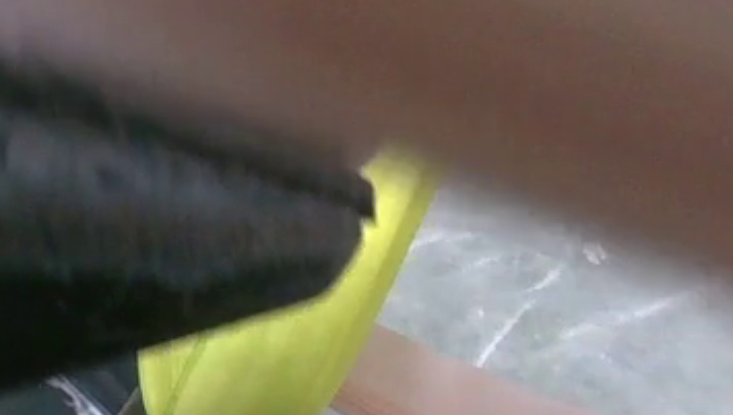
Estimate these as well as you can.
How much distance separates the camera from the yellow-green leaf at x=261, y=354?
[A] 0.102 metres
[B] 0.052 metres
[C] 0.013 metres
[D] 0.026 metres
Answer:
A
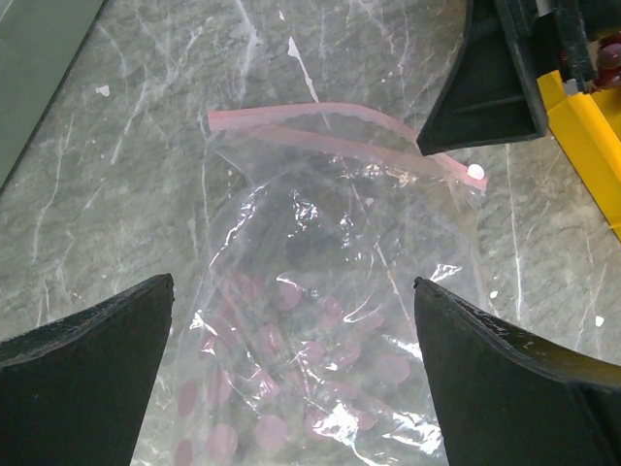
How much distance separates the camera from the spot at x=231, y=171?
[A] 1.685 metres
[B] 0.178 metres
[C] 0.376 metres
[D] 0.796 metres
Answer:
C
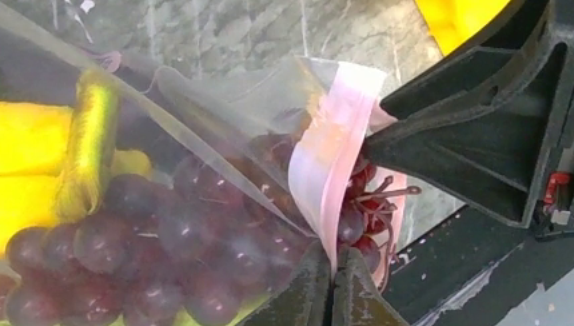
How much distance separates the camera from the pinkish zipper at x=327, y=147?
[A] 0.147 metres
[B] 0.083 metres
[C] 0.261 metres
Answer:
A
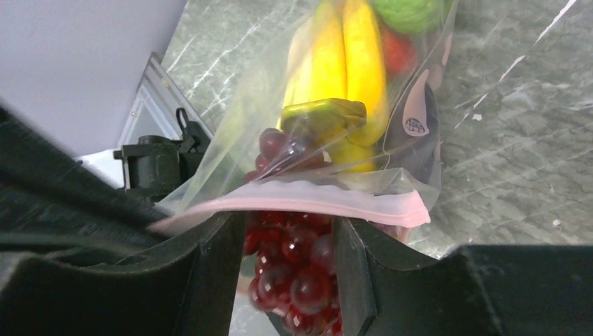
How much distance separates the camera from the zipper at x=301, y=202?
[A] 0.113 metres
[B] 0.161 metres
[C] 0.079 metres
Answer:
A
